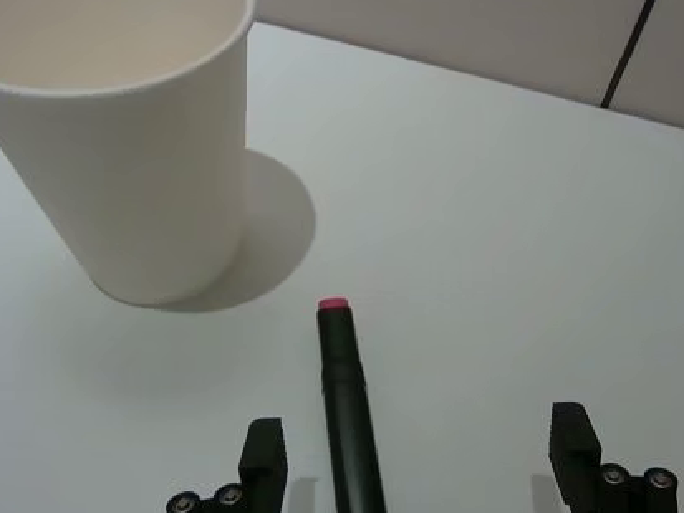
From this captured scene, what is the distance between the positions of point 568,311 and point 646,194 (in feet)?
0.28

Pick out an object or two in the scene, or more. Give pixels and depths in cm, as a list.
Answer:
- red-tipped pen (348,417): 22.3 cm

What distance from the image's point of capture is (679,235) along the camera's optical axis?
0.30 m

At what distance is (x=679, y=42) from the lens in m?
0.31

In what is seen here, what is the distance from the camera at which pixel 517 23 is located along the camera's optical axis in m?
0.33

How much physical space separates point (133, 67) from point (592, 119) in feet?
0.73

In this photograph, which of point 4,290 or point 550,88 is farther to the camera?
point 550,88

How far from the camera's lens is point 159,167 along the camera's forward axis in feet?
0.65

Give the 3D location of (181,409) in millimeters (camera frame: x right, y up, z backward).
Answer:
(-58, -56, -246)

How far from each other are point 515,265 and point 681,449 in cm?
9.8

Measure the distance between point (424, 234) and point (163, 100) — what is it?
14.5cm

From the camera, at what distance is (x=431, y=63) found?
363 mm

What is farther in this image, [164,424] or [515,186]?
[515,186]

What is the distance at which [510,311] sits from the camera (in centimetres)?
27.0

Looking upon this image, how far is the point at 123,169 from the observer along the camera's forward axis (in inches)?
7.54

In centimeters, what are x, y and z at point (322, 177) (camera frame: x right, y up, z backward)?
(-0.9, 3.7, -30.8)

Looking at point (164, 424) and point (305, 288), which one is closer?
point (164, 424)

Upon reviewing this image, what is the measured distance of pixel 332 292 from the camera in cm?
27.2
